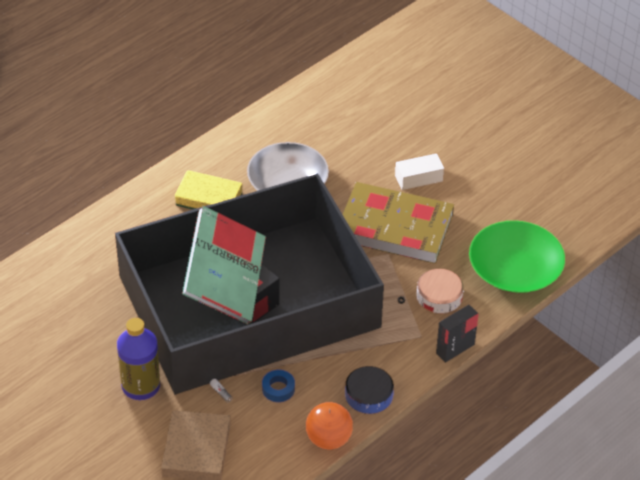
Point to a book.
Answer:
(398, 221)

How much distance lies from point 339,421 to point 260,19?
7.555ft

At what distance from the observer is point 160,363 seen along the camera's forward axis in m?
3.210

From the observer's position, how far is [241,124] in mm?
3637

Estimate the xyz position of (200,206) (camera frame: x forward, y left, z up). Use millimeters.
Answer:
(3461, 229, 64)

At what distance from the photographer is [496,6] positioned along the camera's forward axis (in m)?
3.891

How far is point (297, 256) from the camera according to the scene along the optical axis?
3.390 metres

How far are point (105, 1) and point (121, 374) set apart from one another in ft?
7.442

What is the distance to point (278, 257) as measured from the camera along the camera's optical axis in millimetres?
3388

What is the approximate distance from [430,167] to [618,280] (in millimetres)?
764

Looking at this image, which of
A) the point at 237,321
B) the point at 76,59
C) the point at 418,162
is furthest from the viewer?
the point at 76,59

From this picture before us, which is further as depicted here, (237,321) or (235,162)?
(235,162)

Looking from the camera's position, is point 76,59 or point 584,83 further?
point 76,59

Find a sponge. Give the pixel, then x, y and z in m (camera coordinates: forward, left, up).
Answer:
[205,190], at (3.471, 0.220, 0.095)

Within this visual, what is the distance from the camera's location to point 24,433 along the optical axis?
311.4 centimetres

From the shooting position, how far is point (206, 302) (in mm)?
3150

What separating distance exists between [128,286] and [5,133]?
164.8 cm

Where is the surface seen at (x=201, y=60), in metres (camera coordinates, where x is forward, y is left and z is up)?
(5.028, 0.330, 0.500)

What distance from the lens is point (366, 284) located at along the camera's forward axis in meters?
3.271
